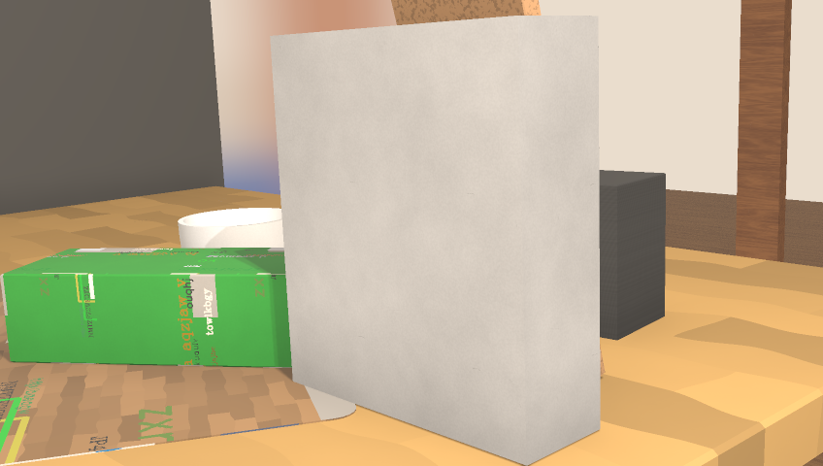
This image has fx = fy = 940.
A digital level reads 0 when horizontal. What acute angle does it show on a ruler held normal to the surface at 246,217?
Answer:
2 deg.
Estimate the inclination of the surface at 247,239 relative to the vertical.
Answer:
2 deg.
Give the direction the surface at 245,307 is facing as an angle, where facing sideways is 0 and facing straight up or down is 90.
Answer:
0 deg.
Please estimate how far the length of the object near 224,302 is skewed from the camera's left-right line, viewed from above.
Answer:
10 deg.
